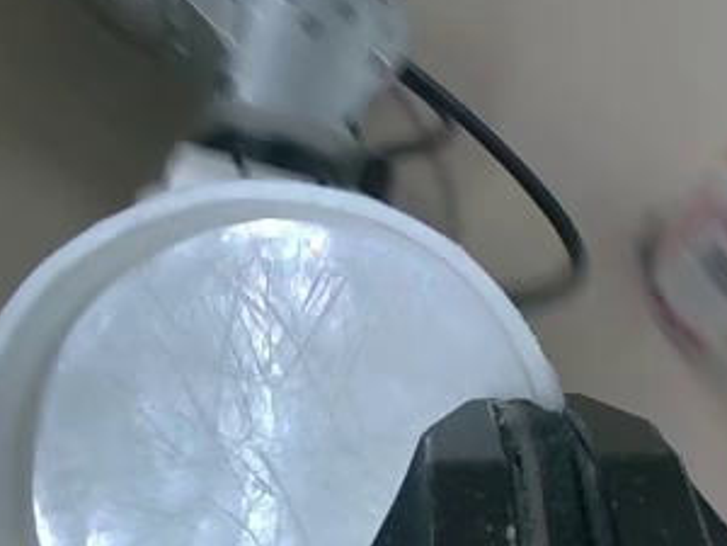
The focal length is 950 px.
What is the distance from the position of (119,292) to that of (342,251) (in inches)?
1.04

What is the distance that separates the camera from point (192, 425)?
0.11m

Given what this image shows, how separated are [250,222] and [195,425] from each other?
0.98 inches

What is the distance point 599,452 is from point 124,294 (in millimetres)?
63

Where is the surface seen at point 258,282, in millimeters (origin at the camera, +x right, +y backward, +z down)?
(-12, -114, 1)

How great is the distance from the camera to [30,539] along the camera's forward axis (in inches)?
4.36

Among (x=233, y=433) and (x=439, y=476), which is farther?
(x=233, y=433)

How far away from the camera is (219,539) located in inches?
4.40

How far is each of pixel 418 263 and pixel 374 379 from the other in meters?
0.01

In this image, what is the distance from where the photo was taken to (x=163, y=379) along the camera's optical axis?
0.373ft

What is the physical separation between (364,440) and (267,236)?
0.03 m

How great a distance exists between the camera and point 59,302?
0.11 metres

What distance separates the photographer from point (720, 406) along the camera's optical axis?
345 millimetres

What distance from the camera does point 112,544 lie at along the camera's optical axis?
11.2cm

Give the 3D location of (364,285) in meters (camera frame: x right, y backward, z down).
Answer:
(0.000, -0.112, 0.002)

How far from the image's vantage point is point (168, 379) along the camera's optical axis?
0.11 meters

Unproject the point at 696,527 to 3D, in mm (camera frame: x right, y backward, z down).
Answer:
(24, -66, 18)

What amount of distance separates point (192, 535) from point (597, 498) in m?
0.06

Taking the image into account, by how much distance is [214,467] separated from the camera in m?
0.11
